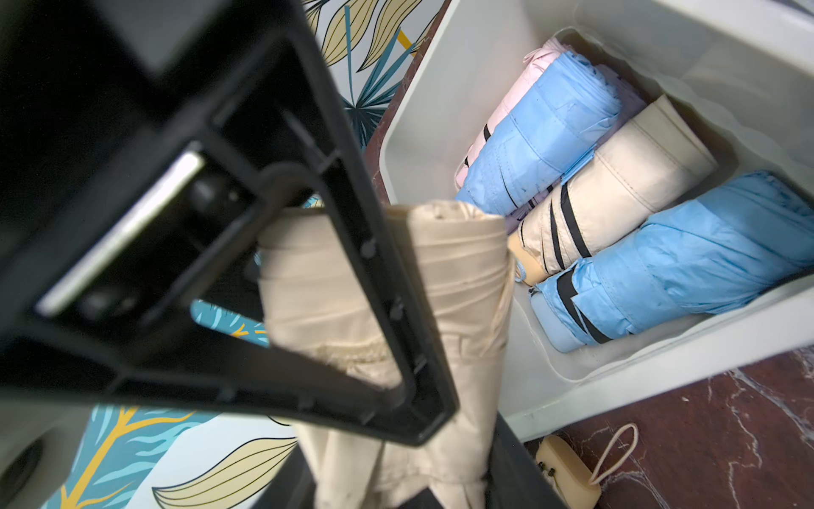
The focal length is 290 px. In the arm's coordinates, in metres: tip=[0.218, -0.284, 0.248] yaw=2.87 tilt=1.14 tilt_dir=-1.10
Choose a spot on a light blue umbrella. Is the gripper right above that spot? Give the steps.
Light blue umbrella: pixel (710, 251)
Where the gripper would land: (558, 386)
Offset right in the picture ≈ 0.052 m
Offset up in the picture ≈ 0.067 m
Picture right, in the arm's axes = (cos(yaw), sin(yaw)) = (cos(2.87), sin(2.87)) = (-0.963, 0.268)
Picture up, in the arm's axes = (-sin(yaw), cos(yaw)) = (-0.268, -0.963)
Move = offset right × picture right + offset up × picture up = 0.052 × (-0.963, 0.268) + 0.067 × (-0.268, -0.963) = (-0.068, -0.051) m
Target = tip + move = (0.218, -0.284) + (-0.068, -0.051) = (0.150, -0.335) m
Length of the move = √((-0.068)² + (-0.051)²) = 0.085 m
Lined up (within 0.02 m)? 0.085 ≥ 0.02, so no
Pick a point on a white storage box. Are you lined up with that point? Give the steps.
White storage box: pixel (730, 59)
Where the gripper would land: (558, 386)
Offset right in the picture ≈ 0.084 m
Offset up in the picture ≈ 0.126 m
Picture right, in the arm's axes = (cos(yaw), sin(yaw)) = (cos(2.87), sin(2.87)) = (-0.963, 0.268)
Picture up, in the arm's axes = (-sin(yaw), cos(yaw)) = (-0.268, -0.963)
Move = offset right × picture right + offset up × picture up = 0.084 × (-0.963, 0.268) + 0.126 × (-0.268, -0.963) = (-0.115, -0.099) m
Target = tip + move = (0.218, -0.284) + (-0.115, -0.099) = (0.103, -0.383) m
Length of the move = √((-0.115)² + (-0.099)²) = 0.152 m
Lined up (within 0.02 m)? 0.152 ≥ 0.02, so no
